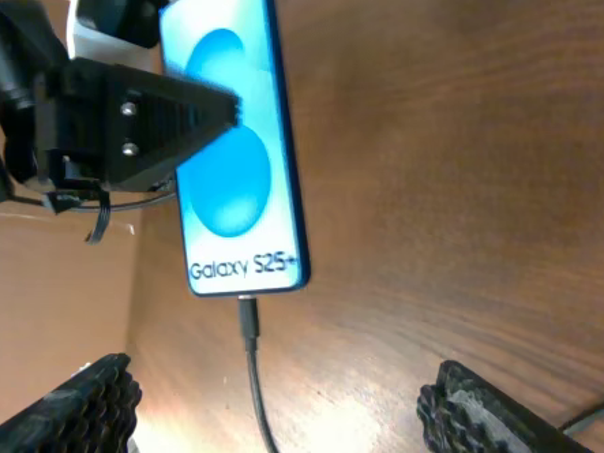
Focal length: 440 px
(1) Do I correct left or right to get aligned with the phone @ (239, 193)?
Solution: left
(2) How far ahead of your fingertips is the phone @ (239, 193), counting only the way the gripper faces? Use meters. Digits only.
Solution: 0.123
